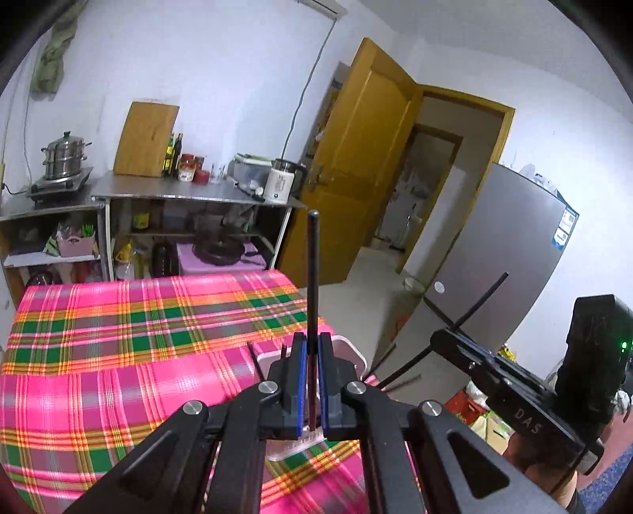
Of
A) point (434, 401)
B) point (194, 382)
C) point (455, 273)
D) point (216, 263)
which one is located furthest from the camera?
point (216, 263)

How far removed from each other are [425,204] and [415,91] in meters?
2.490

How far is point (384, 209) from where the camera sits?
3.502 meters

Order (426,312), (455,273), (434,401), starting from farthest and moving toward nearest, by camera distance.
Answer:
(426,312), (455,273), (434,401)

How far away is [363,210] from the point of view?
1927mm

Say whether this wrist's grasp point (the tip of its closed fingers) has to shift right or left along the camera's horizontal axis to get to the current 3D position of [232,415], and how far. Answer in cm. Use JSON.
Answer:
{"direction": "left", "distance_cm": 2.5}

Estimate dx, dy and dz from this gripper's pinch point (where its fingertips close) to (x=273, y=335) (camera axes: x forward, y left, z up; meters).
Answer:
(0.371, 0.084, -0.091)

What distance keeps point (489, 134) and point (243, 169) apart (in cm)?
271.5

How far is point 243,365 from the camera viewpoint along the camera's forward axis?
1.339 ft

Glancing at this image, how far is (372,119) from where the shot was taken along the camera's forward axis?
1394mm

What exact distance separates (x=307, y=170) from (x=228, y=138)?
1.876 feet

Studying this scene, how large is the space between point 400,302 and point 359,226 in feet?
3.204

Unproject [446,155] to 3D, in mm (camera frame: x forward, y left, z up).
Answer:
(2627, -1789, 1633)

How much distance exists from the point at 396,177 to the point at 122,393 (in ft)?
12.141

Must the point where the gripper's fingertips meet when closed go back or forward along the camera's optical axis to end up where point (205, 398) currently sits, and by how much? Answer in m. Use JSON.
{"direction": "forward", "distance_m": 0.191}

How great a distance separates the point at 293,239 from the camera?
1649 mm

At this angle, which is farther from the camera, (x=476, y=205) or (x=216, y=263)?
(x=216, y=263)

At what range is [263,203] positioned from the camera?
1.210 m

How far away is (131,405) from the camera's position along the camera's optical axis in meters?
0.249

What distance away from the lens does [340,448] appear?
0.322 m

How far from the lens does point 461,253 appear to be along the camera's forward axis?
97.5 cm

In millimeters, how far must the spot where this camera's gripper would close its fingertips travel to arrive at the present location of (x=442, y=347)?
99

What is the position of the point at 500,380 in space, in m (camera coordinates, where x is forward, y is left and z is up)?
(0.102, -0.111, -0.061)

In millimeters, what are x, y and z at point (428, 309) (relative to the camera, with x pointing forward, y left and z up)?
(1128, -579, -166)

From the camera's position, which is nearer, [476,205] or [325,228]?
[476,205]

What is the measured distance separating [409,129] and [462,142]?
1.216 metres

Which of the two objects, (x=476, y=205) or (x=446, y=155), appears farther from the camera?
(x=446, y=155)
